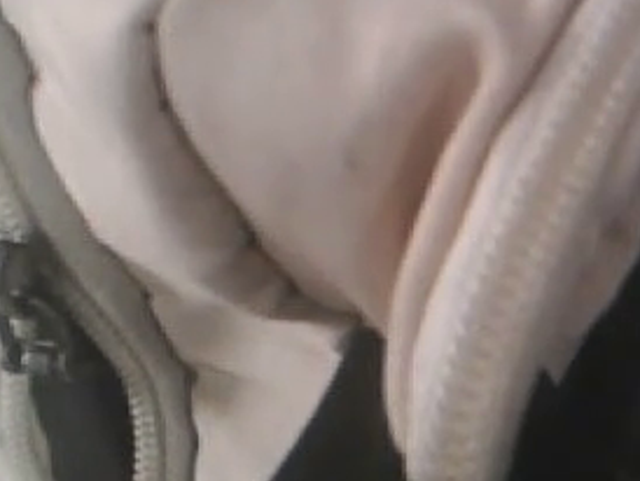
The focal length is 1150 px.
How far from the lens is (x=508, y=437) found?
9.3cm

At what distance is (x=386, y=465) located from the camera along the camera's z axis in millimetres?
93

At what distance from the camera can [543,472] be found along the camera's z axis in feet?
0.286

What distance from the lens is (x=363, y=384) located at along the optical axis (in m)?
0.106

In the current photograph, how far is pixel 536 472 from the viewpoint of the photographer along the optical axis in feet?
0.287
